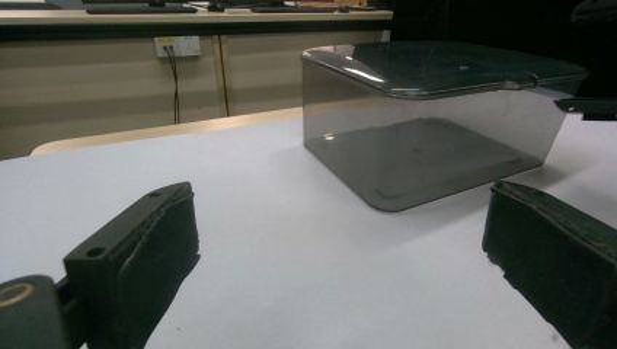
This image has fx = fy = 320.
What distance separates the spot at pixel <229, 125> from the camera? Answer in centimeters. Tell me briefly.
The spot at pixel <229, 125> sits about 47.8 cm away.
What distance separates the spot at pixel <431, 85> from the camera? Answer in centimeters. Tell me briefly.
The spot at pixel <431, 85> sits about 21.4 cm away.
What distance separates the spot at pixel <459, 55> from the camera? Answer in centimeters. Tell me briefly.
The spot at pixel <459, 55> sits about 30.5 cm away.
What distance separates the spot at pixel <216, 265> from the camera? Answer in centimeters. Tell me briefly.
The spot at pixel <216, 265> sits about 20.9 cm away.
What distance separates the spot at pixel <457, 272> from the camera? Answer in centimeters. Tell me briefly.
The spot at pixel <457, 272> sits about 20.7 cm away.
What distance separates the spot at pixel <383, 265> from the camera? Answer in centimeters. Tell me briefly.
The spot at pixel <383, 265> sits about 21.2 cm away.
